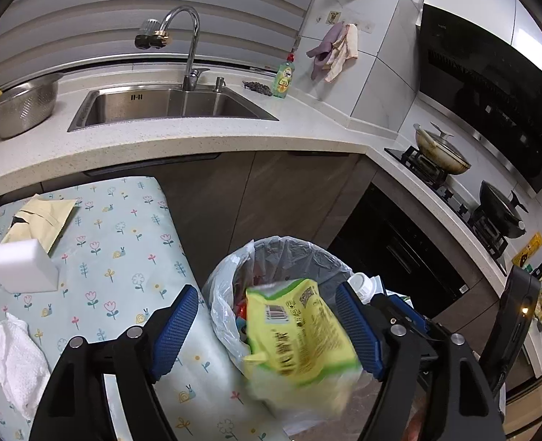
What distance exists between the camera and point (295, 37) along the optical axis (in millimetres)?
898

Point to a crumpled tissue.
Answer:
(16, 360)

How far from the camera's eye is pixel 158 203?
0.340 meters

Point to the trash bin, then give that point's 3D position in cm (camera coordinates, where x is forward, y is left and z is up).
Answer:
[224,280], at (24.0, 5.1, -6.6)

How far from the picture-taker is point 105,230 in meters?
0.265

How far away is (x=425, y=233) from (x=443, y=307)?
1.037 ft

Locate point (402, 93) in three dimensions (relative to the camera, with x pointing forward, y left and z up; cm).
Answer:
(90.7, -69.8, 67.5)

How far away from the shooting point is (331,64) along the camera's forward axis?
0.779 meters

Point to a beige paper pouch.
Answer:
[41, 221]

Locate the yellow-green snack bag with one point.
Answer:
(301, 338)

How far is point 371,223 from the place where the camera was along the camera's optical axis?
88.7cm

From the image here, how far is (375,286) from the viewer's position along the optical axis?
300 millimetres

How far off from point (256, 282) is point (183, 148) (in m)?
0.302

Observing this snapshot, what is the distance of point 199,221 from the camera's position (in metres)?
0.603

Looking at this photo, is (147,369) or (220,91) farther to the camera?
(220,91)

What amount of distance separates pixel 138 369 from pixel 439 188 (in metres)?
1.064

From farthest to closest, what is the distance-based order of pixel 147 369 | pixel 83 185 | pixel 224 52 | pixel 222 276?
pixel 224 52 → pixel 83 185 → pixel 222 276 → pixel 147 369

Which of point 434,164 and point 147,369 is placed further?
point 434,164

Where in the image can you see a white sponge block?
(23, 269)

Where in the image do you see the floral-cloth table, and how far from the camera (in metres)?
[118,243], 0.259 metres

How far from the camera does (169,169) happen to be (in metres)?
0.433

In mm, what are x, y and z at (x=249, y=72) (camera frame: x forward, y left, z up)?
(939, 101, 732)

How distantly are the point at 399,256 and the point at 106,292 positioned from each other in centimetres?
93.3
